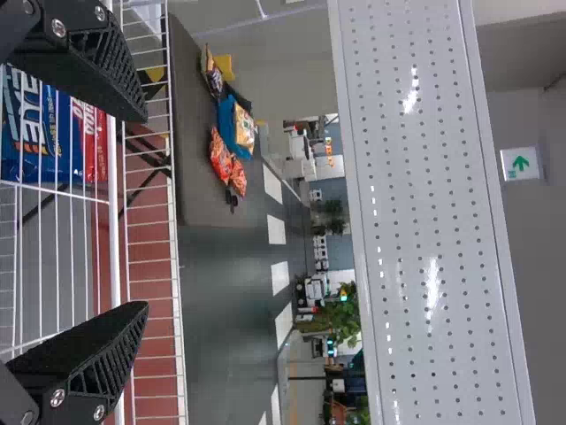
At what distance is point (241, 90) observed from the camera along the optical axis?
1991mm

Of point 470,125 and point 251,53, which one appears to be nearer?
point 470,125

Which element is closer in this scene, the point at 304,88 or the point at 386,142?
the point at 386,142

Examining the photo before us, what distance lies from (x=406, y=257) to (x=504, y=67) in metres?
2.005

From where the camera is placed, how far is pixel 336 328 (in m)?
7.532

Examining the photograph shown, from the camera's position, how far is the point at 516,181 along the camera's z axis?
2.306 m

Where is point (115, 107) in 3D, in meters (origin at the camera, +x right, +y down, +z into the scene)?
(-0.073, -0.044, 0.147)

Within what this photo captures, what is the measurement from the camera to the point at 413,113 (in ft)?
1.520

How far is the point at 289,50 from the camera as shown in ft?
5.636

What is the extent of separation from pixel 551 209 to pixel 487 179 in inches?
86.40

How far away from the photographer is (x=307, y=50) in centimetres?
171.2

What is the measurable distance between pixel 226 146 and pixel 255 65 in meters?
0.511

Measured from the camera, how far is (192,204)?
1.258m

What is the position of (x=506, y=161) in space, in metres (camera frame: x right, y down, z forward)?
(1.472, -0.329, 2.321)

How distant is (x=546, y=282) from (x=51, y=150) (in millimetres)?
2640

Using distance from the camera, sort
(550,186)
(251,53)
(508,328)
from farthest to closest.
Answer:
(550,186), (251,53), (508,328)

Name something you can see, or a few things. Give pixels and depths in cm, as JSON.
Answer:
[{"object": "green arrow sign", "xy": [520, 165], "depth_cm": 226.9}, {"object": "dark tabletop", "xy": [199, 190], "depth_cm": 133.0}]

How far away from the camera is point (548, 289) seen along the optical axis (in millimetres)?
2160
